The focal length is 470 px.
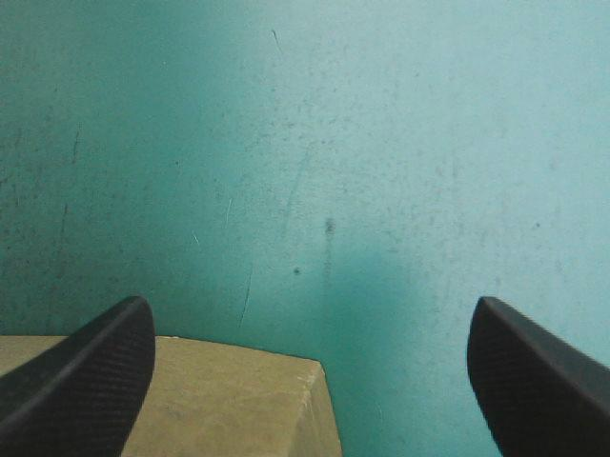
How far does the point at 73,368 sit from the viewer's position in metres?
0.09

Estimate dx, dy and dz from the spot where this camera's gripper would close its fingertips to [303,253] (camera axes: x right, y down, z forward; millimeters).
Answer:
(-2, 0, 195)

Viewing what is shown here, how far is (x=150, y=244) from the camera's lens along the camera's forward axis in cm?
33.2

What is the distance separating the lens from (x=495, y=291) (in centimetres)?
29.9

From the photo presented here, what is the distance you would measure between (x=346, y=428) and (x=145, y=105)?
0.860 feet

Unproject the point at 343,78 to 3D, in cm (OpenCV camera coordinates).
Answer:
(2.7, -8.9, 32.7)

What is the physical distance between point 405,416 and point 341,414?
4.0 centimetres

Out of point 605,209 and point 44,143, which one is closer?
point 605,209

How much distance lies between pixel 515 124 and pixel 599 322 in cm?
13.3

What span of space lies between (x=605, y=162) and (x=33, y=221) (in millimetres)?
391

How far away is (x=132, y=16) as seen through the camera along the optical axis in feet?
1.16

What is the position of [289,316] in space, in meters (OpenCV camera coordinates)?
(-0.010, 0.074, 0.314)

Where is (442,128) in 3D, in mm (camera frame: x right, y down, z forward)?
(92, -52, 314)

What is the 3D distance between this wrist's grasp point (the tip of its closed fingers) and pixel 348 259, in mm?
193

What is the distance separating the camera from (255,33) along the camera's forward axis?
13.36 inches

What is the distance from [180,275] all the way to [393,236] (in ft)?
0.49

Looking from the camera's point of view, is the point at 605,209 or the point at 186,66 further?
the point at 186,66

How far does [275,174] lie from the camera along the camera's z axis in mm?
326

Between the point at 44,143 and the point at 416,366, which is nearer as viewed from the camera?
the point at 416,366

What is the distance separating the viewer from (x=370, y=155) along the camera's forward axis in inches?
12.54

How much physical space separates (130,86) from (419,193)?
0.730 feet

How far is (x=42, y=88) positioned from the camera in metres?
0.36

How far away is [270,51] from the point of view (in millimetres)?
336

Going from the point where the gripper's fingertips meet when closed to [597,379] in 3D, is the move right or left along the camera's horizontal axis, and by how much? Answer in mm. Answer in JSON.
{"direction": "right", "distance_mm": 49}

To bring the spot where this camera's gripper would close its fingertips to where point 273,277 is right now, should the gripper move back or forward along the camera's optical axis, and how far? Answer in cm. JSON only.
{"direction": "forward", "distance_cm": 19.6}
